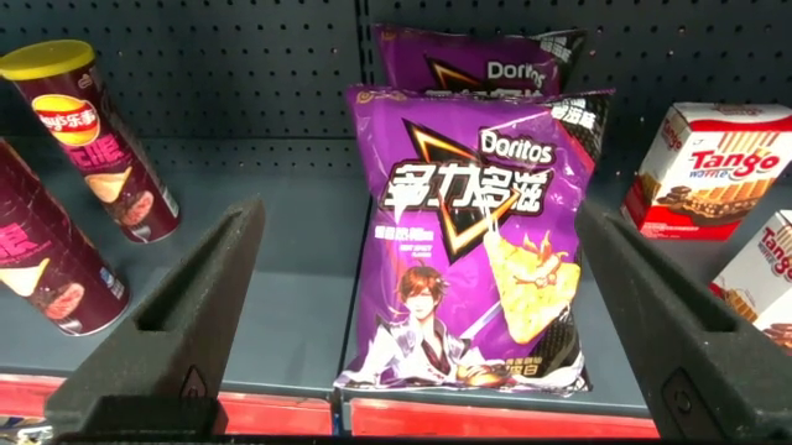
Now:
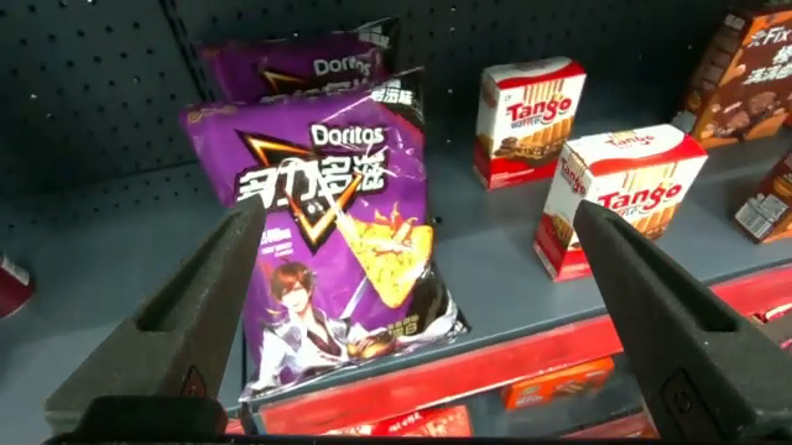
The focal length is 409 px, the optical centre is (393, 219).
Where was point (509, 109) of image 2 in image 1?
[694, 154]
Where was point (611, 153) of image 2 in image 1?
out of view
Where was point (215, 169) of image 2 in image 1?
[373, 153]
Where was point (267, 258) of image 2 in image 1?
[403, 256]
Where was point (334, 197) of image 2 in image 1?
[490, 210]
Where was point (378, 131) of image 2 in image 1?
[546, 150]
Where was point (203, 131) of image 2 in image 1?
[370, 113]
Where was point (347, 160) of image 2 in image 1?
[508, 174]
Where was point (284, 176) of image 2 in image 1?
[441, 176]
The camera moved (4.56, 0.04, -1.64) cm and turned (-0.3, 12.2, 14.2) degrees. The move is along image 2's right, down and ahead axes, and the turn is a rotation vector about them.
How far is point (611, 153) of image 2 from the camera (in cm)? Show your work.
In image 1: out of view, so can't triangulate
Depth by eye ≈ 32.5 cm
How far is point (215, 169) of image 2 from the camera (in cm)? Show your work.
In image 1: (373, 153)
Lens distortion: small
Without the rotation = (373, 153) rotated by (0.3, -12.2, -14.2) degrees = (267, 167)
Disparity in x = 267 − 215 = 52 px
Pixels from centre = 267 − 393 = -126 px
Depth = (focal length × move right − pixels from centre × move ahead) ÷ disparity = (409 × 4.56 − (-126) × (-1.64)) ÷ 52 = (1865.04 − 206.64) ÷ 52 = 1658.4 ÷ 52 = 31.9 cm
